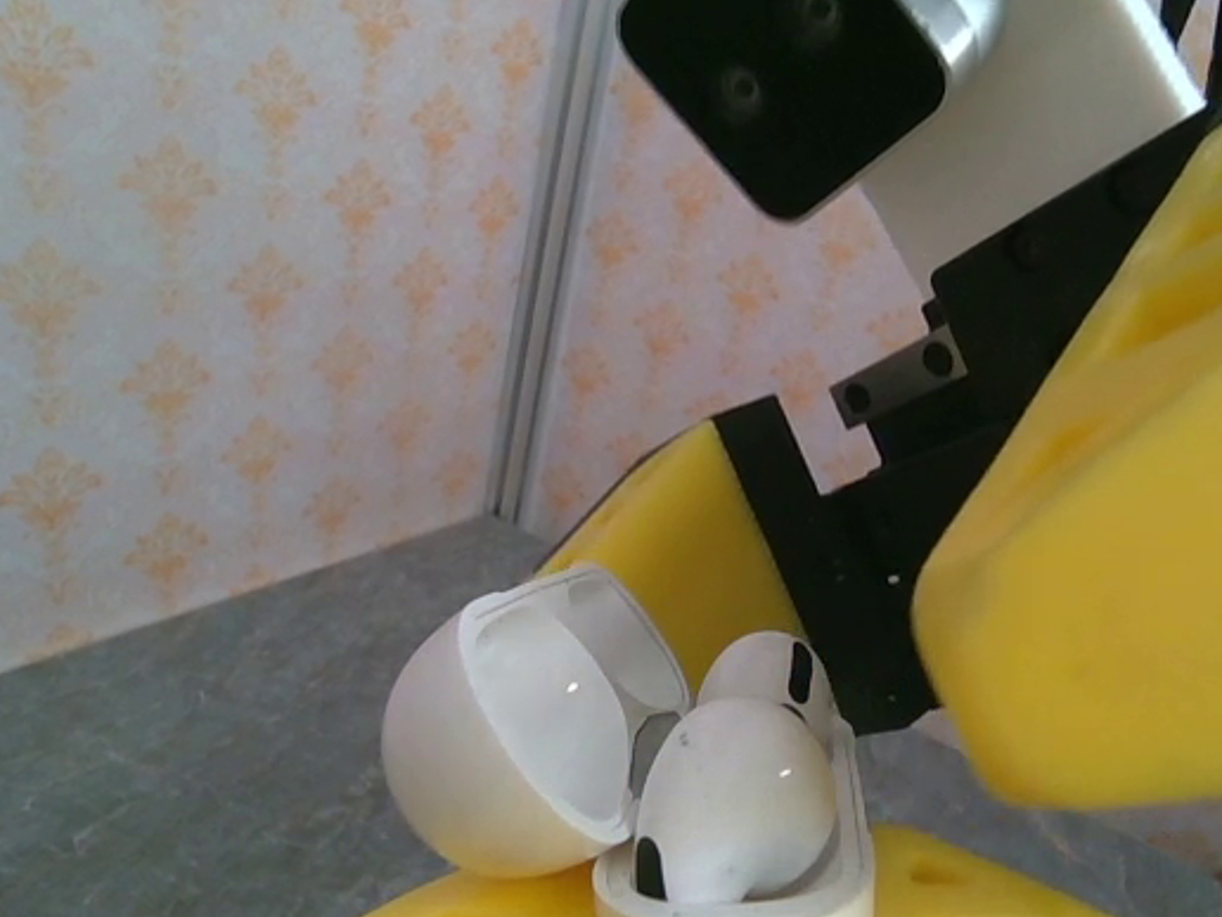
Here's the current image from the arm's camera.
Could you tell me the width of the glossy white earbud near 737,797? Answer in mm.
=> 15 millimetres.
